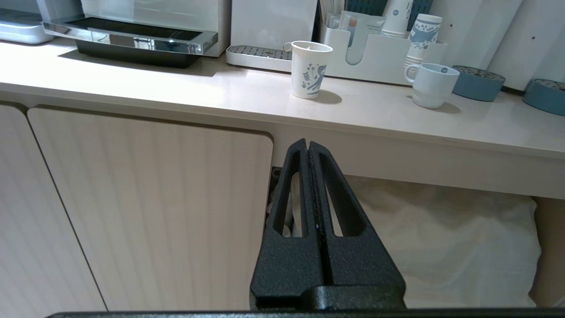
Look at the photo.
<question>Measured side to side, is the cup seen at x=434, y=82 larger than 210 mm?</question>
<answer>nope</answer>
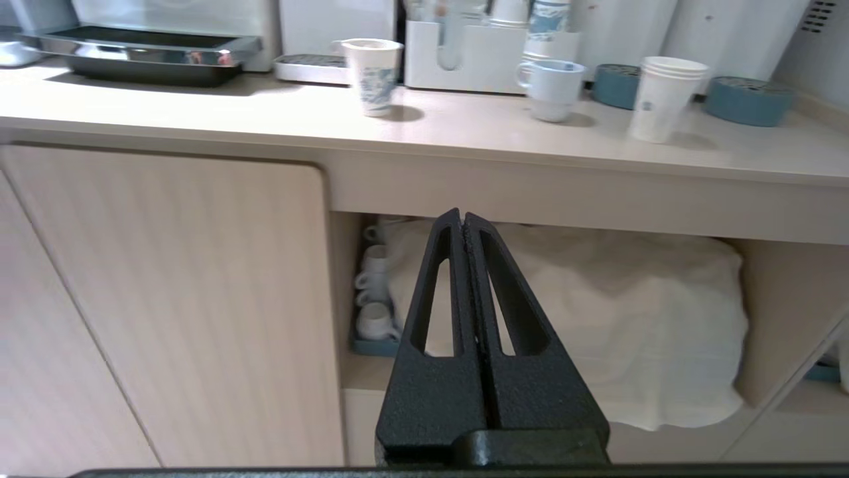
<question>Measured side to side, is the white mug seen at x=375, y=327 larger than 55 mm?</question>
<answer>yep</answer>
